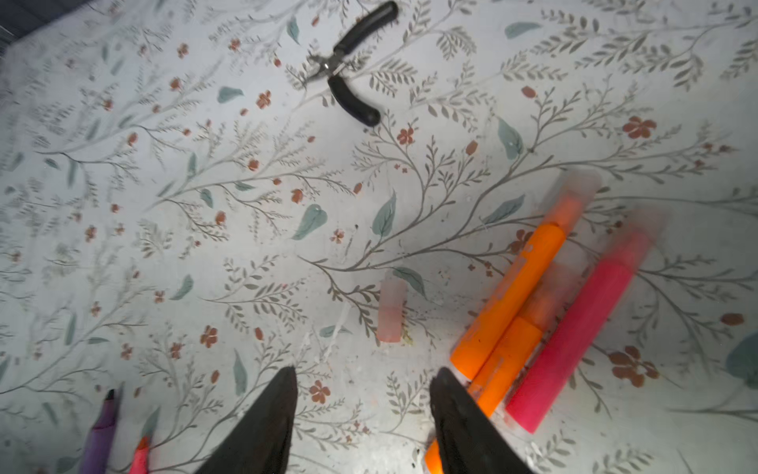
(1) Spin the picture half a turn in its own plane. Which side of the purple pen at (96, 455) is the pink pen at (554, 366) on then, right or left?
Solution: left
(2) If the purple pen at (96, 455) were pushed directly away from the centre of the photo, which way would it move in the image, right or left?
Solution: left
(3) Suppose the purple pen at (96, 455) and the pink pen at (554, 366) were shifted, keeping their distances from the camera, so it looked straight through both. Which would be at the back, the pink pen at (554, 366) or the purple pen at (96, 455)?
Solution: the purple pen
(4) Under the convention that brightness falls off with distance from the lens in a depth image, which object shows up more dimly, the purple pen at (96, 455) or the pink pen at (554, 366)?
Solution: the purple pen
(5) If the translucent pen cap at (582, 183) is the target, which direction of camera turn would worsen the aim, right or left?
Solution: left
